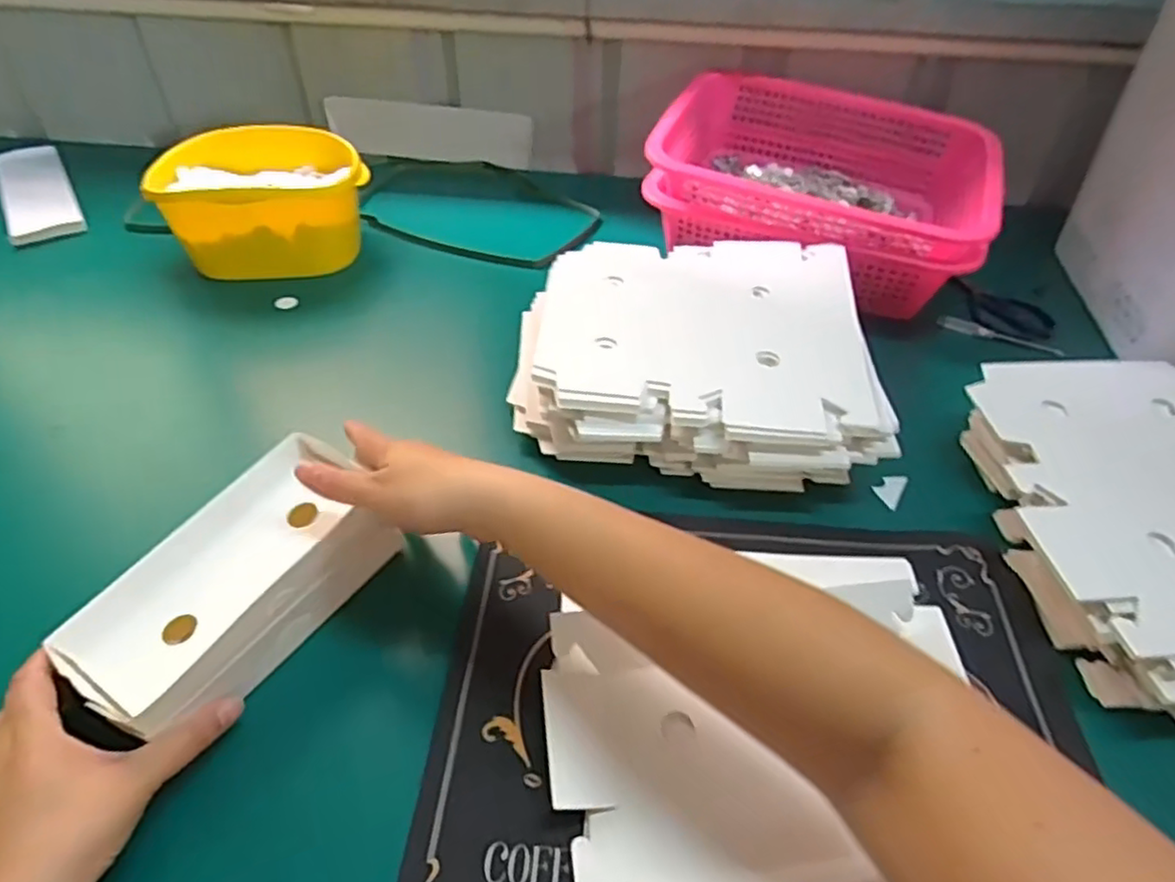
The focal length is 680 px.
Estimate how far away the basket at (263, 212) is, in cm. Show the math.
Edges: (140, 180), (370, 180)
Actual size ≈ 25.8 cm
Size in pixels = 370 - 140 = 230 px
Distance = focal length × actual size / size in pixels = 680 × 25.8 / 230 = 76.3 cm
